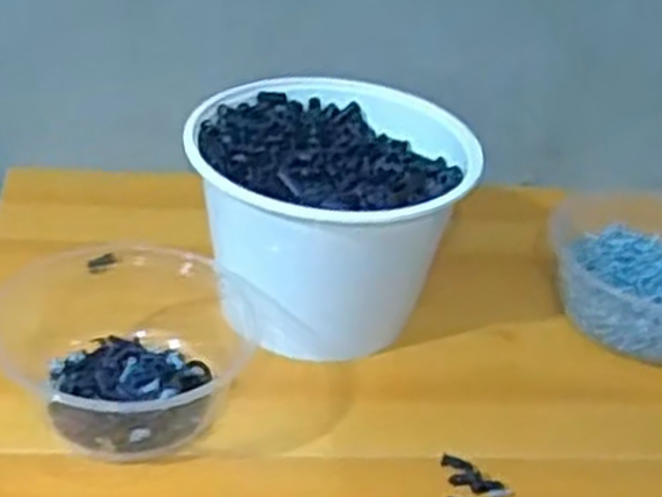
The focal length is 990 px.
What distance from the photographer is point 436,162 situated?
58.5cm

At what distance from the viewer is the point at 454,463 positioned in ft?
1.648

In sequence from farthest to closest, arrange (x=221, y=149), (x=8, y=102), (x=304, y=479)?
(x=8, y=102), (x=221, y=149), (x=304, y=479)

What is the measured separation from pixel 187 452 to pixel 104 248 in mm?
181

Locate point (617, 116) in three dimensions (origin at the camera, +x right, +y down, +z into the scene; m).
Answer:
(0.200, -0.092, 0.703)

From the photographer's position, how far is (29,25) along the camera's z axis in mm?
637

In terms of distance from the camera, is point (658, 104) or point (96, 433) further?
point (658, 104)

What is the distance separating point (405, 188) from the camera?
21.37 inches

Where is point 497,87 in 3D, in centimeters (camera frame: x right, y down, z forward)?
(11.2, -10.8, 67.8)

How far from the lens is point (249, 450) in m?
0.498

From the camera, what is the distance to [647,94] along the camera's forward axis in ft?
2.284

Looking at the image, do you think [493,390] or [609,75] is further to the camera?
[609,75]

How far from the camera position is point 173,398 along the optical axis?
0.510 m

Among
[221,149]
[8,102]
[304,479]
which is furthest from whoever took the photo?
[8,102]

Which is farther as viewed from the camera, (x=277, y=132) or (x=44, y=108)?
(x=44, y=108)

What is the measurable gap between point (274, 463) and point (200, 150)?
0.169 metres

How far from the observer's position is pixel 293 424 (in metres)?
0.515

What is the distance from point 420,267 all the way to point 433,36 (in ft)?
0.627

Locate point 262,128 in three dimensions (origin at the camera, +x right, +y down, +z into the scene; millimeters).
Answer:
(-40, -68, 571)

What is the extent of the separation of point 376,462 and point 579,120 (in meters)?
0.321

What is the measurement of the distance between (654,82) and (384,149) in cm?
21.4

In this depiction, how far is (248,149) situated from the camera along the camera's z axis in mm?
553

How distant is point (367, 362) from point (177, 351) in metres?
0.108
